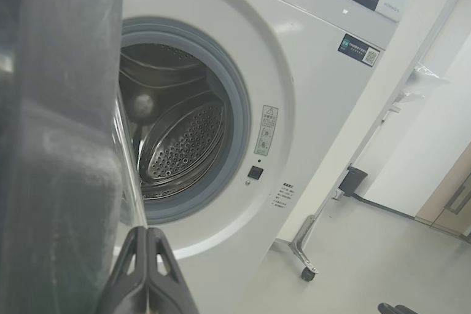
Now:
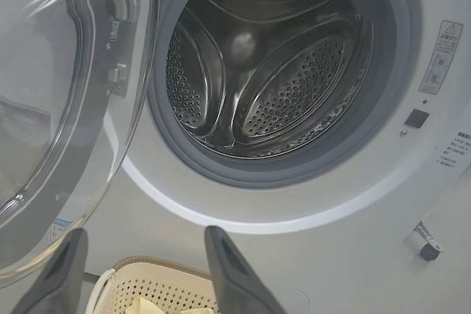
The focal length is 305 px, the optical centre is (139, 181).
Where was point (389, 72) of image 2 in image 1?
[231, 139]
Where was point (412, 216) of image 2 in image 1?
[260, 245]
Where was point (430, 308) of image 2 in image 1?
out of view
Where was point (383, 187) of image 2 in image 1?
[238, 222]
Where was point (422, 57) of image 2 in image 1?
[254, 130]
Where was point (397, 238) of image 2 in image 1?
[253, 262]
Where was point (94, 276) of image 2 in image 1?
hidden
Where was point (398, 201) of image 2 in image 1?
[249, 233]
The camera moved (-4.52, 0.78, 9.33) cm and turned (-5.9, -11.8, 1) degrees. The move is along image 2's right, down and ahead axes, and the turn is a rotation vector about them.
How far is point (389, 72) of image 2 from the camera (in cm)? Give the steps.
Same point in image 1: (231, 139)
Lens distortion: too large to triangulate
Depth ≈ 33.1 cm
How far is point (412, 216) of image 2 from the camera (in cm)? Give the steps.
Same point in image 1: (260, 245)
Lens distortion: too large to triangulate
Depth ≈ 40.6 cm
